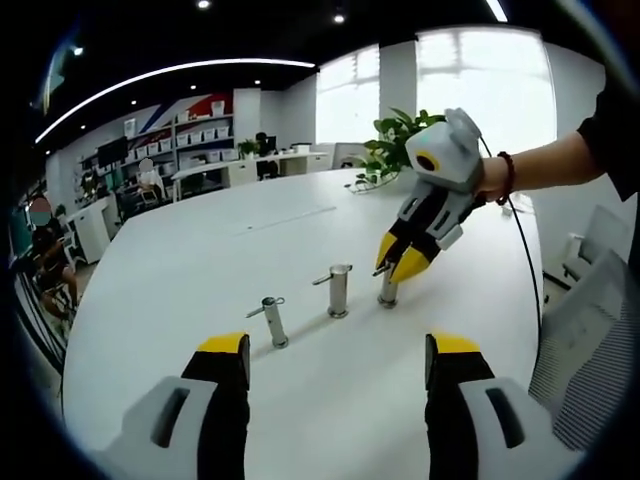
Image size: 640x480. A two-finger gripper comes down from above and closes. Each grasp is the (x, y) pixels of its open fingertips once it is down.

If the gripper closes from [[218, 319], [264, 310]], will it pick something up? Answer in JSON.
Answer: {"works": false, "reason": "misses"}

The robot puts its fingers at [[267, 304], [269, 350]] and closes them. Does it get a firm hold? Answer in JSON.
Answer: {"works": true}

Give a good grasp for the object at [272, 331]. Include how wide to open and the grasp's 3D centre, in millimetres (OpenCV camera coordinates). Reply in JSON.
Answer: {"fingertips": [[236, 347], [296, 308]], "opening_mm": 76, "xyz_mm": [-63, 81, 185]}

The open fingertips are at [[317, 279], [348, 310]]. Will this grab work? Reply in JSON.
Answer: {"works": true}

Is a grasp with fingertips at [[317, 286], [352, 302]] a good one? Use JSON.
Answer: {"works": true}

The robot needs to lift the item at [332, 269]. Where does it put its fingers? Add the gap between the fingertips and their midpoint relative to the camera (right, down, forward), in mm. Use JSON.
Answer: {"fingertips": [[303, 297], [361, 287]], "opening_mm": 67, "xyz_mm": [0, 54, 232]}

